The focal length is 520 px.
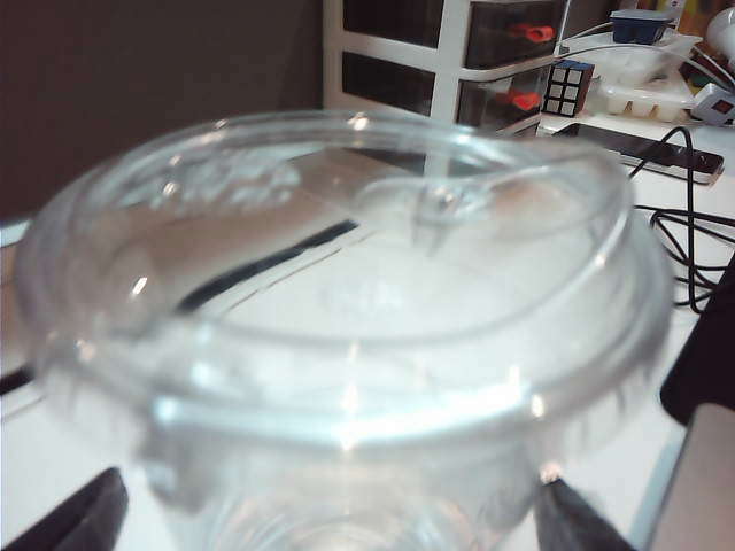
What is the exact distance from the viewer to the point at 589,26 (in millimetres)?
854

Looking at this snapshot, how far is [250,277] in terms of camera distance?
0.324 m

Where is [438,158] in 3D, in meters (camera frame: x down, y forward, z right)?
(-0.095, 0.420, 0.049)

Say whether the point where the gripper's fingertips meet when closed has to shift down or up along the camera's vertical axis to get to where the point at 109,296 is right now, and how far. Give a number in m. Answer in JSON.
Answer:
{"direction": "up", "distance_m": 0.027}

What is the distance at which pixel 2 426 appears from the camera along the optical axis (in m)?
0.218

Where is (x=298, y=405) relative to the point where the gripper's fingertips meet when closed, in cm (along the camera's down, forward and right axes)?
(2.1, 14.2, -2.7)

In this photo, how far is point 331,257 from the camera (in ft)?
1.145

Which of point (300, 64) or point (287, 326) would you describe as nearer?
point (287, 326)

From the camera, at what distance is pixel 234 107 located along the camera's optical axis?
416mm

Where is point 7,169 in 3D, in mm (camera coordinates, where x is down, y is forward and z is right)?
(-65, 315, -223)

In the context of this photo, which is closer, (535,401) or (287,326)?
(535,401)

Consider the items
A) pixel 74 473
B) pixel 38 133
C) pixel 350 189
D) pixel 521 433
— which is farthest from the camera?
pixel 350 189

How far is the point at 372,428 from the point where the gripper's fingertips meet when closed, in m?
0.134

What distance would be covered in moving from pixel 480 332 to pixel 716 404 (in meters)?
0.113

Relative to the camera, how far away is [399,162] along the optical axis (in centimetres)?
42.0

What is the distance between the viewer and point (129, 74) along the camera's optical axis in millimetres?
345

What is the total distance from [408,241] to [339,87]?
0.177 metres

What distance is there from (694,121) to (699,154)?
0.170m

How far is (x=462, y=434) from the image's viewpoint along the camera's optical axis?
22.8cm

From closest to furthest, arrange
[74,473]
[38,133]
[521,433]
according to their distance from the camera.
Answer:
[74,473] < [521,433] < [38,133]

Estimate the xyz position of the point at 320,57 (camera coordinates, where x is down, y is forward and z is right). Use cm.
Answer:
(-19.1, 45.7, -4.9)

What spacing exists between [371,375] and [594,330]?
133mm

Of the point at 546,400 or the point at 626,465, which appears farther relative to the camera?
the point at 546,400

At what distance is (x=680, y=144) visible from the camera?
596mm

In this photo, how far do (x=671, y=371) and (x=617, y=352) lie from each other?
0.027 meters

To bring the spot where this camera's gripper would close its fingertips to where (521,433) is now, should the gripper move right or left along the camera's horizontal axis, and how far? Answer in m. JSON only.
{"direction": "right", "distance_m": 0.073}
